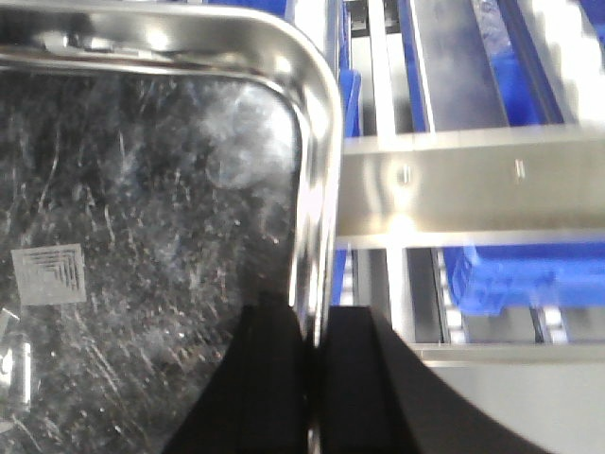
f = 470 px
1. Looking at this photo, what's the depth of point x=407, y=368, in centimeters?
8.3 centimeters
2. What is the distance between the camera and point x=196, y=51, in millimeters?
123 millimeters
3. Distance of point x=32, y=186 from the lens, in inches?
5.3 inches
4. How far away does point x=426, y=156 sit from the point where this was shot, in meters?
0.245 meters
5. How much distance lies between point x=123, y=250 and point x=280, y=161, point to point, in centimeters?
5.1 centimeters
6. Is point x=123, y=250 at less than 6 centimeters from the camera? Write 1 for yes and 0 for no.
0
